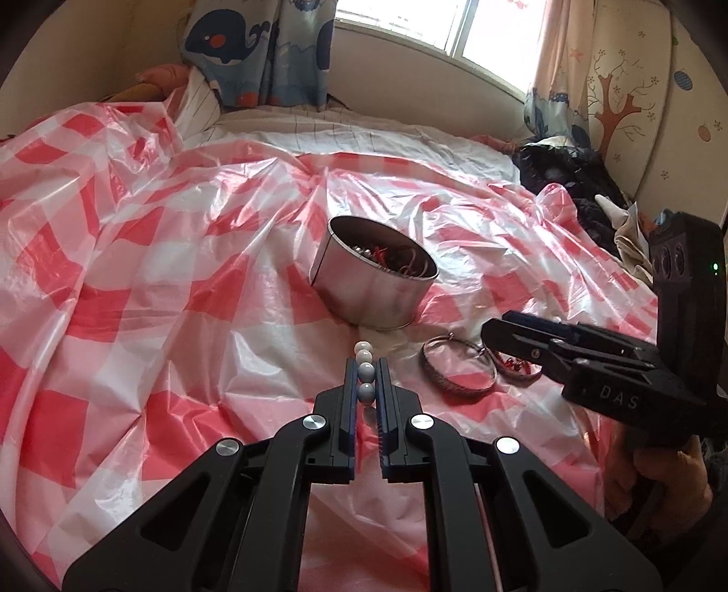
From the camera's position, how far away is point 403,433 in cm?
7.5

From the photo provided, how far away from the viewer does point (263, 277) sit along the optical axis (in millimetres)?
206

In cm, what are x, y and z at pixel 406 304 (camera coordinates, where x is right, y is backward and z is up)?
(3.3, -20.8, -0.5)

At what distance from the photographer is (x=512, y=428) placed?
0.488 ft

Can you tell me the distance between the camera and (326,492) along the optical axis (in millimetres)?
103

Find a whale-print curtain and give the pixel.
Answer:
(255,50)

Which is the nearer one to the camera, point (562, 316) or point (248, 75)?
point (562, 316)

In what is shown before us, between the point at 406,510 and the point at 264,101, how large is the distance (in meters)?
1.028

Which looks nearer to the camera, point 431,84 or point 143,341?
point 143,341

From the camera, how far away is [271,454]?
2.42 inches

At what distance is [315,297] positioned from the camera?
0.689 feet

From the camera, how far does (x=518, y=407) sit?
0.168 m

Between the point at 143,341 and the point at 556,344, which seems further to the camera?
the point at 143,341

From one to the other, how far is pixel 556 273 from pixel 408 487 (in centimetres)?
39.9

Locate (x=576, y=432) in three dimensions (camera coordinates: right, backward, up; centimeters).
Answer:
(16.2, -14.6, -10.2)

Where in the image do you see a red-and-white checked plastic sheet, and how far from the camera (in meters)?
(137, 283), 0.170 meters

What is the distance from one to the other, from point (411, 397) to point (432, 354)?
12.3 cm

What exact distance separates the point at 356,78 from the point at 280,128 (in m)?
0.480

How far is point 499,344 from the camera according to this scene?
0.506 ft
